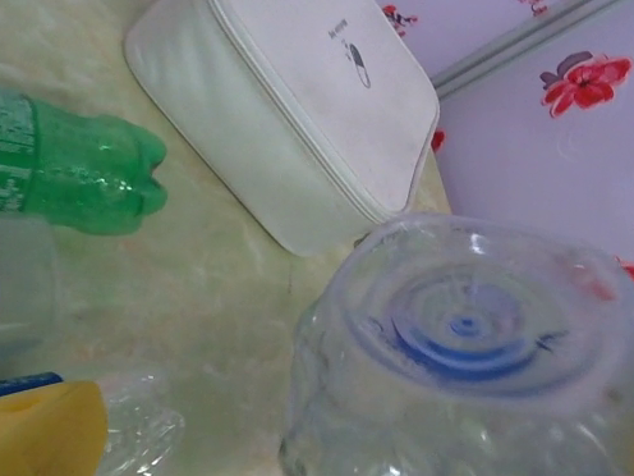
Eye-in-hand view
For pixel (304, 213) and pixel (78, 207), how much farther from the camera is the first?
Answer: 13.2 centimeters
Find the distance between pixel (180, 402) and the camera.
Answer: 29.1 centimeters
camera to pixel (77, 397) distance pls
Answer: 9.0 centimeters
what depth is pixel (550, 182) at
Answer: 68.5 centimeters
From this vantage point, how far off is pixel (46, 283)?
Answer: 20.2 centimeters
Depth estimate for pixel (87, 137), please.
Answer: 23.7 centimeters
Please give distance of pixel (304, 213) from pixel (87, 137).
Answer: 16.6 centimeters
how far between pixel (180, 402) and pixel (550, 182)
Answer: 59.0 centimeters
